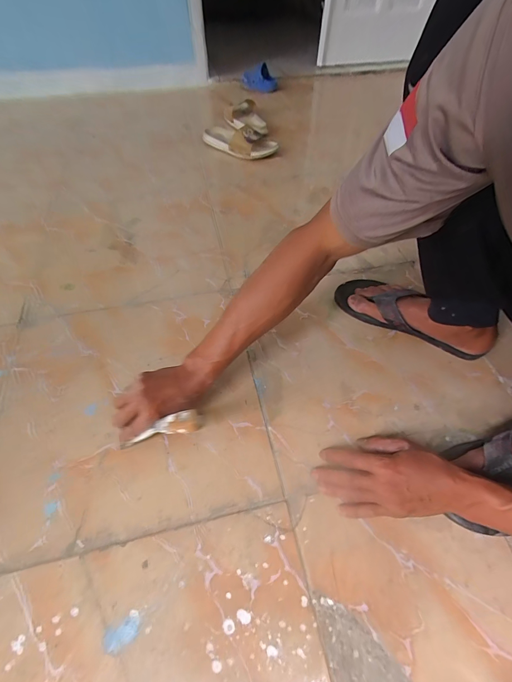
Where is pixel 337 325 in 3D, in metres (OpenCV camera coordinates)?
(0.157, -0.029, 0.596)

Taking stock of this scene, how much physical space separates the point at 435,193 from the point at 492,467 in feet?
1.154

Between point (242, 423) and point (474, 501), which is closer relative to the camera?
point (474, 501)

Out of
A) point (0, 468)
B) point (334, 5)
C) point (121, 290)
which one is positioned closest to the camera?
point (0, 468)

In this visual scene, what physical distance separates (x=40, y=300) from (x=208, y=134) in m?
0.735

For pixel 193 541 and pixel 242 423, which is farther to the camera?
pixel 242 423

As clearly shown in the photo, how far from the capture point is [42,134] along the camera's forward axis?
3.516 feet

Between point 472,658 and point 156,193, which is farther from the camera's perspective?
point 156,193

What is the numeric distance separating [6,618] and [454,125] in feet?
2.066

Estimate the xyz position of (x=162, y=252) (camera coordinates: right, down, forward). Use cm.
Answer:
(-21.4, -20.1, 70.7)

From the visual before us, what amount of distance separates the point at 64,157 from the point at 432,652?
57.38 inches

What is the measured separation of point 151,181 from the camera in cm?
92.0

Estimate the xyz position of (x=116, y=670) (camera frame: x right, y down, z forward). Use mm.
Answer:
(-145, 342, 323)

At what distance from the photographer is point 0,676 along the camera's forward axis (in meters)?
0.318

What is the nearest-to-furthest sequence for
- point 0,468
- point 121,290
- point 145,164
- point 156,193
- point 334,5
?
point 0,468 < point 121,290 < point 156,193 < point 145,164 < point 334,5

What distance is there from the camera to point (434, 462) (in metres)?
0.387

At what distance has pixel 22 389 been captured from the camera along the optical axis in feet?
1.660

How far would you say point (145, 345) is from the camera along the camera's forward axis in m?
0.560

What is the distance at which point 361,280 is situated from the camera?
644mm

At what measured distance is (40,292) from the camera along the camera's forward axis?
635 millimetres

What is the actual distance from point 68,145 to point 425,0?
1.489m

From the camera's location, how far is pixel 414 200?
27.0 cm

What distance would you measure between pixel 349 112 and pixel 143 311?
124.9 cm
